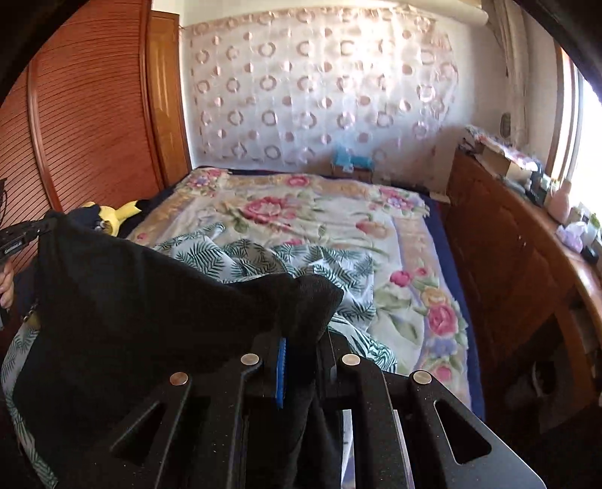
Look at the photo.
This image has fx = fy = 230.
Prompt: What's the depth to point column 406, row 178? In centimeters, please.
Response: 176.3 cm

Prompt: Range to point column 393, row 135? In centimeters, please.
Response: 159.3 cm

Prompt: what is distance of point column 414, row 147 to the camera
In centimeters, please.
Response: 159.1 cm

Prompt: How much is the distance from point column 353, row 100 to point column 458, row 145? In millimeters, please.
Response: 923 mm

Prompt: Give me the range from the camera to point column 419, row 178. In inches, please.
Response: 68.1 in

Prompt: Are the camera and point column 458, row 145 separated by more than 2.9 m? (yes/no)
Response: No

